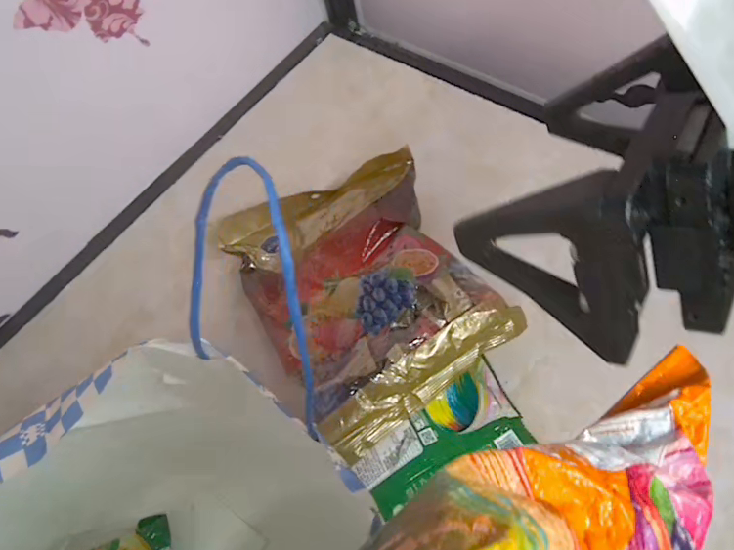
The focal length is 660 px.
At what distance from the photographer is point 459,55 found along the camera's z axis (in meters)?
0.867

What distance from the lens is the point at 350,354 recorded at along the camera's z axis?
1.872 ft

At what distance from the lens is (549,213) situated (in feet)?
0.735

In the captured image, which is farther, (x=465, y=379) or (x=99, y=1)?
(x=99, y=1)

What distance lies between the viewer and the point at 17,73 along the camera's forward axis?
2.178ft

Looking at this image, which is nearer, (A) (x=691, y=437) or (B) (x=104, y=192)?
(A) (x=691, y=437)

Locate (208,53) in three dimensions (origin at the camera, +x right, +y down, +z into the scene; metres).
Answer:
(-0.187, -0.256, 0.826)

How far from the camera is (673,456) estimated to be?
12.8 centimetres

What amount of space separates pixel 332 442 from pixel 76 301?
1.115 feet

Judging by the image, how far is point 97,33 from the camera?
0.708m

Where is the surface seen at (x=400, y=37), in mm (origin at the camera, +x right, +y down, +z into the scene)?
(53, -316, 920)

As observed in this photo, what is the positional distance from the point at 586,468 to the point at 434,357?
0.436 metres

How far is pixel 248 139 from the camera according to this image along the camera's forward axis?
0.813 m

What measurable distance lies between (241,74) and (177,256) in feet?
0.897

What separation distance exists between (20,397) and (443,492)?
661mm

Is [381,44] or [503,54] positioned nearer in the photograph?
[503,54]

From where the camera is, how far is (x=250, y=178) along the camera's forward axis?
775mm
